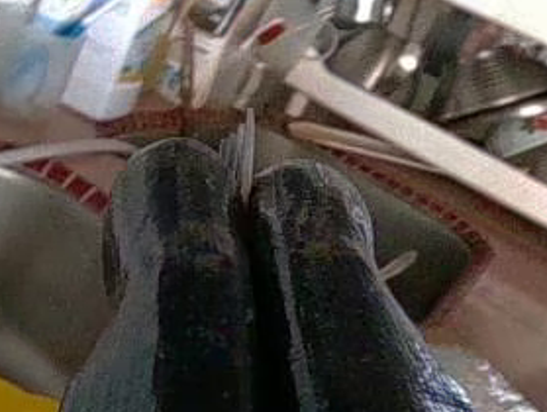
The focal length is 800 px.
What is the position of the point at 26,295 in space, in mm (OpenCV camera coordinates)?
(-179, 64, 559)

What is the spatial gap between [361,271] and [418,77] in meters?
0.938

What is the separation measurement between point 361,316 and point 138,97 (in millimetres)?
672

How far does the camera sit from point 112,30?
2.121ft

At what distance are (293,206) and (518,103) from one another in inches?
37.09

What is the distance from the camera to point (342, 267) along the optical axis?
0.247ft

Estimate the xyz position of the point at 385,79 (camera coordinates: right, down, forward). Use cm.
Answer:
(13.3, -15.4, 97.5)

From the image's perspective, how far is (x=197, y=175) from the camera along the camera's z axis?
0.317ft

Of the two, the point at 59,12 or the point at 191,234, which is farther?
the point at 59,12

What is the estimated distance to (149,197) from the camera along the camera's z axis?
0.092 m

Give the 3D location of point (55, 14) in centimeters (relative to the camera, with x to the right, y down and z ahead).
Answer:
(-16.8, -14.8, 59.0)

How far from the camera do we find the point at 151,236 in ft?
0.274

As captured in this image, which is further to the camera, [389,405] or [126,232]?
[126,232]

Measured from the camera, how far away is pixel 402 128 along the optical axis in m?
0.944

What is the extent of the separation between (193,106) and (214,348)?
0.793 metres

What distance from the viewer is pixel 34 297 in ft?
1.832

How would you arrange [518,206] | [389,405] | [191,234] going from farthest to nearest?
[518,206]
[191,234]
[389,405]

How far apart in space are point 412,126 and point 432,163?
49mm

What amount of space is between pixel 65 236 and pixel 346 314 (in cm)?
50.3

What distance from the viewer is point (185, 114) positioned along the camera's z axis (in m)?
0.824

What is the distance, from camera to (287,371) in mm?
67

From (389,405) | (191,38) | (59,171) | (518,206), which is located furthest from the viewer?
(518,206)

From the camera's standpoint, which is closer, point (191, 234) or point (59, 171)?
point (191, 234)
